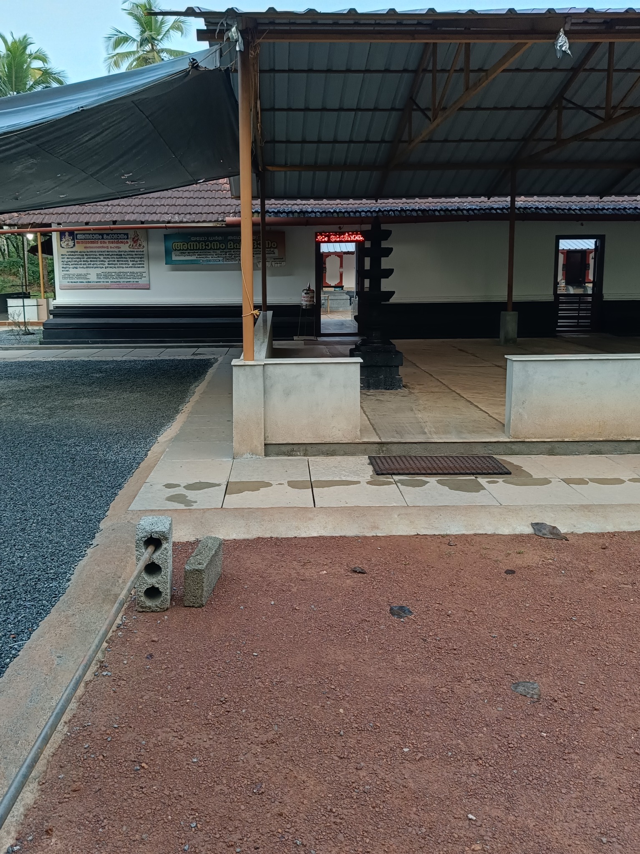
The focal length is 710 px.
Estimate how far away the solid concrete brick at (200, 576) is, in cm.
390.4
